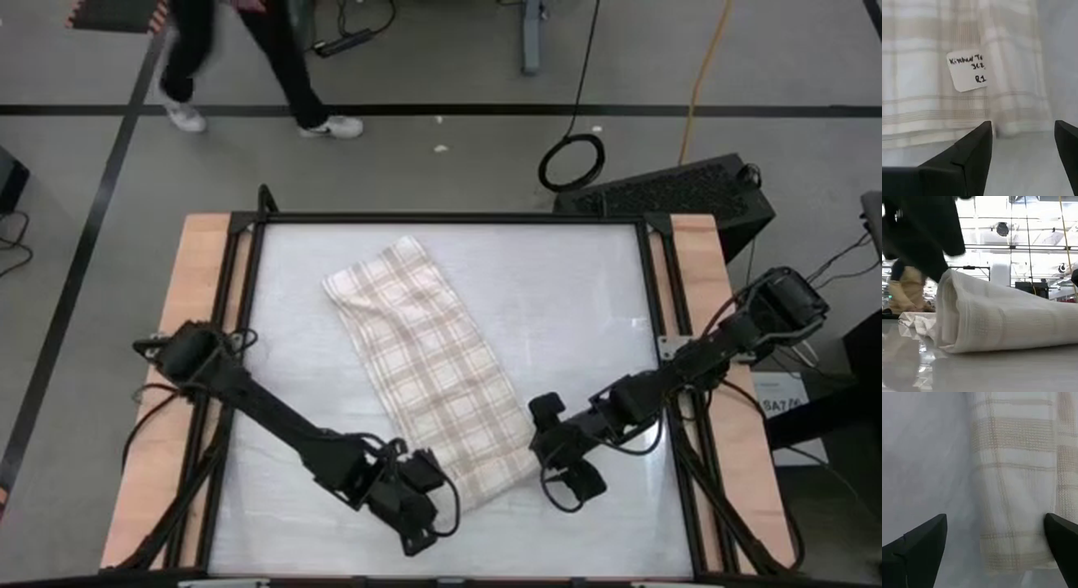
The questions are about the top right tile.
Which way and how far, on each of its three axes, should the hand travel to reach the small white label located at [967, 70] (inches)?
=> Left by 1.8 inches; up by 1.0 inches; forward by 2.3 inches
